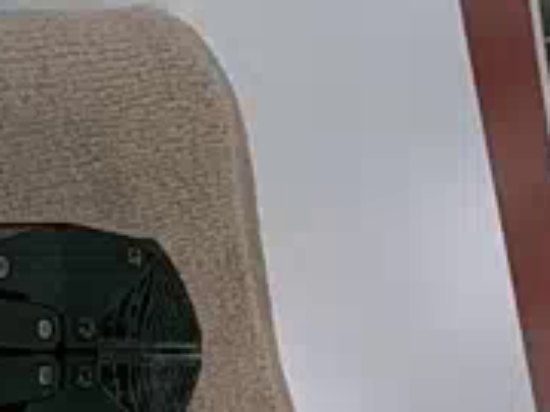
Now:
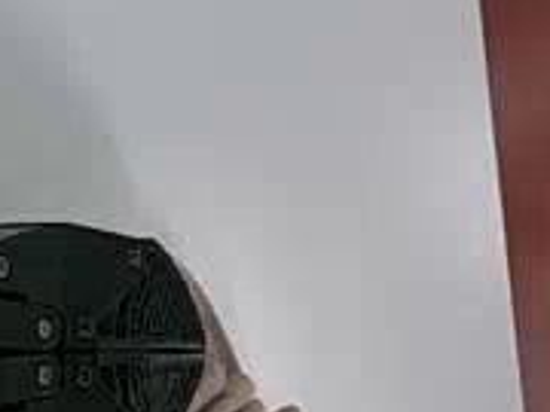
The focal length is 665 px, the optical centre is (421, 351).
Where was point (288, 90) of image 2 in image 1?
[291, 151]
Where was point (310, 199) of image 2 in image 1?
[318, 260]
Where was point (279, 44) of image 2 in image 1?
[280, 106]
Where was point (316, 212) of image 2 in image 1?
[325, 273]
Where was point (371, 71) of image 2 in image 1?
[371, 131]
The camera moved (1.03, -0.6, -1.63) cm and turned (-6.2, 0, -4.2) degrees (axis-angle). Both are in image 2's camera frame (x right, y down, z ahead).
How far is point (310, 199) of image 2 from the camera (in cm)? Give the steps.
In image 1: (318, 260)
Lens distortion: small
With the camera's turn undone = (318, 260) rotated by (6.2, 0, 4.2) degrees = (326, 178)
Shift in y = 178 - 199 = -21 px
Pixels from centre = 178 - 351 = -173 px
Depth = (focal length * move down - pixels from centre * move ahead) / shift = (665 * (-0.6) - (-173) * (-1.63)) / (-21) = (-399 - 281.99) / (-21) = -680.99 / (-21) = 32.4 cm
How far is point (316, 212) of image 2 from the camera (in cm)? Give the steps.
In image 1: (325, 273)
Lens distortion: small
With the camera's turn undone = (325, 273) rotated by (6.2, 0, 4.2) degrees = (332, 192)
Shift in y = 192 - 212 = -20 px
Pixels from centre = 192 - 351 = -159 px
Depth = (focal length * move down - pixels from centre * move ahead) / shift = (665 * (-0.6) - (-159) * (-1.63)) / (-20) = (-399 - 259.17) / (-20) = -658.17 / (-20) = 32.9 cm
